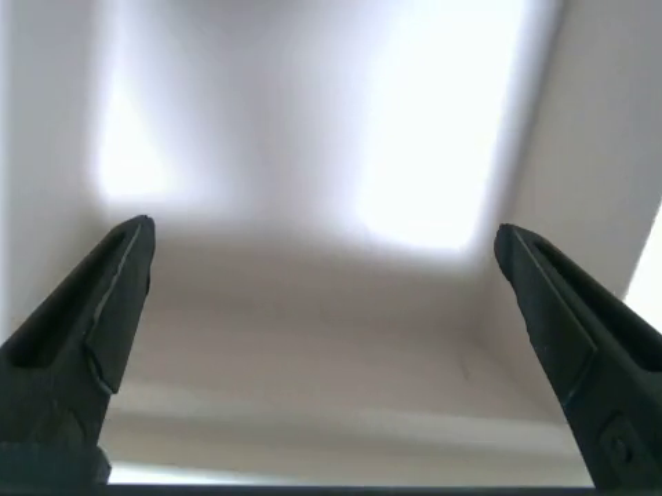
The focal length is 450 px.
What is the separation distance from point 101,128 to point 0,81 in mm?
125

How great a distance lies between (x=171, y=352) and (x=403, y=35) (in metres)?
0.277

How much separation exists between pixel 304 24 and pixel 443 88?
0.379ft

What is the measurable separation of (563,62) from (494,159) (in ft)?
0.268

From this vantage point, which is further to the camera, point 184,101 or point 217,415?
point 184,101

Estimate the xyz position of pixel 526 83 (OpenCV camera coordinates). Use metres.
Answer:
(0.149, -0.127, 0.357)

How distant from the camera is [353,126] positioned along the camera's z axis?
34.6cm

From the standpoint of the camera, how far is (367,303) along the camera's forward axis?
385 mm

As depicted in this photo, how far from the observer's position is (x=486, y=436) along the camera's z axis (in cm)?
26.7

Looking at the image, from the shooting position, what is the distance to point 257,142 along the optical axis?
0.338 metres

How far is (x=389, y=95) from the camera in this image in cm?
34.5

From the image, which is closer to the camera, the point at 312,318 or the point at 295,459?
the point at 295,459

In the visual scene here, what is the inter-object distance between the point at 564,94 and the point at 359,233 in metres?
0.173

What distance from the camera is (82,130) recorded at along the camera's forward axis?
298mm

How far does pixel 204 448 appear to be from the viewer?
0.224 meters

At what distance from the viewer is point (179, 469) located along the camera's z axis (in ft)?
0.691

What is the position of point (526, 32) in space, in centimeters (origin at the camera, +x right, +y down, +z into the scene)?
(14.6, -16.3, 35.0)

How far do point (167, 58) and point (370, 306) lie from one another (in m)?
0.249

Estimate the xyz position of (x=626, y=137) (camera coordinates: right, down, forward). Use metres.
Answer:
(0.163, -0.062, 0.261)

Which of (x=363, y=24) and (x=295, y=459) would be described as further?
(x=363, y=24)

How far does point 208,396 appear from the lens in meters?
0.245
